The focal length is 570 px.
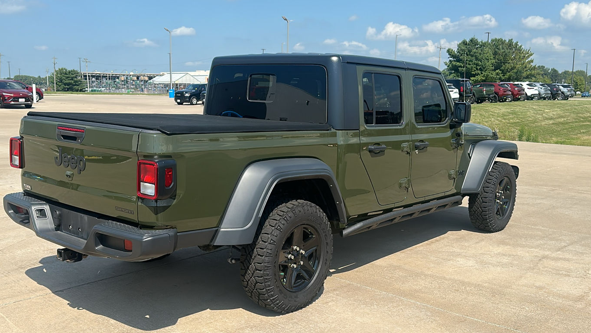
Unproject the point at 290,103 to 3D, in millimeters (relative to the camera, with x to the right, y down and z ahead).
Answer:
(-39, -527, 4824)

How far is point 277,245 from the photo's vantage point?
393 centimetres

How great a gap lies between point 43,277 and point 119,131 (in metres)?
2.05

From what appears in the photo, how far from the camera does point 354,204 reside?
15.4ft

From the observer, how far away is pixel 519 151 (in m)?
16.1

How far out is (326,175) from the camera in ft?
13.9

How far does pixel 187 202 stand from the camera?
3.48 metres

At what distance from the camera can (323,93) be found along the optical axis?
4.63 m

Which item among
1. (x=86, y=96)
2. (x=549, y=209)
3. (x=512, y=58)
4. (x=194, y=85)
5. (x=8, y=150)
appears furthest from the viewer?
(x=512, y=58)

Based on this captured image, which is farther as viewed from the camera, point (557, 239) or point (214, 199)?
point (557, 239)

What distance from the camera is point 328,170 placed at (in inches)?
168

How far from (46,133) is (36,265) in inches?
63.4

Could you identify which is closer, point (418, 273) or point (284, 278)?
point (284, 278)

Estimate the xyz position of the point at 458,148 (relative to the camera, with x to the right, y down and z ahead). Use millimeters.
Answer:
(1731, -188, 6114)

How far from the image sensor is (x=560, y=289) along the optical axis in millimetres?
4834

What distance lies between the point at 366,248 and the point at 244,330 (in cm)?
243

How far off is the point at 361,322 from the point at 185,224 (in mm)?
1446

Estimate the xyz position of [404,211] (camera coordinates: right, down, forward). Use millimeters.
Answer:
(1016, 415, 5327)

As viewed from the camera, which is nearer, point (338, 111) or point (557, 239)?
point (338, 111)

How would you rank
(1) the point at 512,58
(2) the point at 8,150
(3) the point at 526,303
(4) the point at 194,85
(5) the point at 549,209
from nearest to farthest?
(3) the point at 526,303, (5) the point at 549,209, (2) the point at 8,150, (4) the point at 194,85, (1) the point at 512,58

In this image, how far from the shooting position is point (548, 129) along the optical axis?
2901cm

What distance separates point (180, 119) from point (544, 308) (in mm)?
3214

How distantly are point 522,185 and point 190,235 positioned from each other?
8234 millimetres
